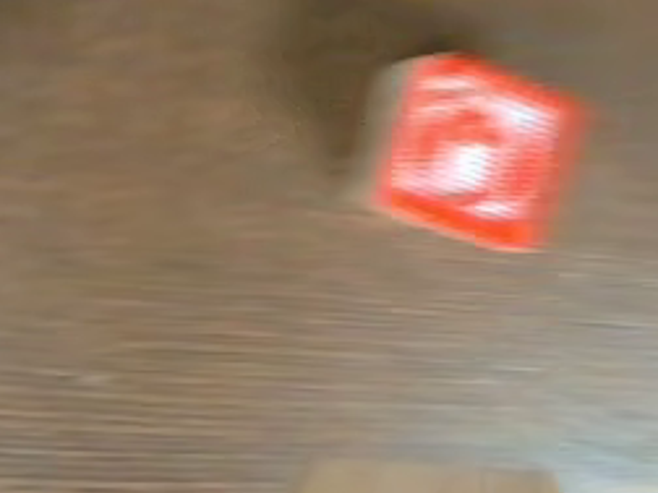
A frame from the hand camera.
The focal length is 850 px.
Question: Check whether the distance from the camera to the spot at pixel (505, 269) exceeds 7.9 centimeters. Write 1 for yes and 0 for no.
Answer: 1

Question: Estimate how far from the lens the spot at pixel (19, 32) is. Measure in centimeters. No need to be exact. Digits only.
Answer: 16

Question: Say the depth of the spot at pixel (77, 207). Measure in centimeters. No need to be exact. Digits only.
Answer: 17

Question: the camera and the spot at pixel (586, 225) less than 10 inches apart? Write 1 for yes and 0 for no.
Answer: 1

